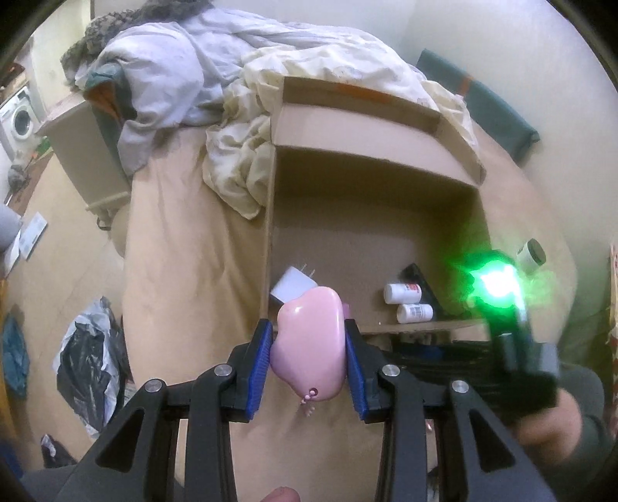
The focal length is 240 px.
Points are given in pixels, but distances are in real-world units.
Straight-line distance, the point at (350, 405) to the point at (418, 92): 54.7 cm.
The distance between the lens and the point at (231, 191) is 32.4 cm.
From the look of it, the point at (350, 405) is 23.7 cm from the camera.
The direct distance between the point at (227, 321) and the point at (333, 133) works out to 26.0 cm.
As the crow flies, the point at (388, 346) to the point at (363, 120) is 32.4 cm.
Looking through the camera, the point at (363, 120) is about 31.4 cm away.
